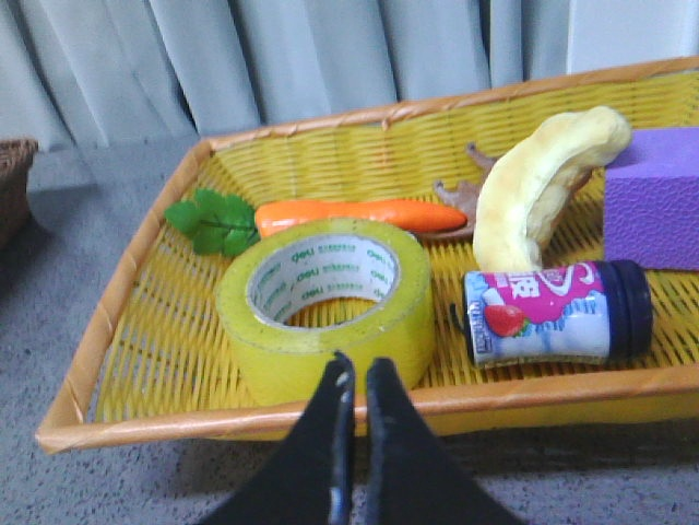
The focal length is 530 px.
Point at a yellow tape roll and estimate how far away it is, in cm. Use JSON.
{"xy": [326, 301], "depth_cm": 33.6}
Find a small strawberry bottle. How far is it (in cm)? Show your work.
Location: (552, 312)
Edges: (556, 268), (560, 361)
Size in pixels = √((560 - 556)² + (361 - 268)²) = 93 px
Physical size ≈ 4.3 cm
Distance = focal length × physical size / size in pixels = 530 × 4.3 / 93 = 24.5 cm
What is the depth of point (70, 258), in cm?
44.4
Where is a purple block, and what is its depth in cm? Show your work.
Location: (655, 197)
Edges: (651, 130), (651, 268)
Size in pixels = 268 - 130 = 138 px
Physical size ≈ 8.0 cm
Distance = focal length × physical size / size in pixels = 530 × 8.0 / 138 = 30.7 cm
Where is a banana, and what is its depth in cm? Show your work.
Location: (541, 176)
Edges: (502, 156), (566, 202)
Size in pixels = √((566 - 502)² + (202 - 156)²) = 79 px
Physical size ≈ 5.0 cm
Distance = focal length × physical size / size in pixels = 530 × 5.0 / 79 = 33.5 cm
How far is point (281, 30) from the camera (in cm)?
57.9
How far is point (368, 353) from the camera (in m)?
0.235
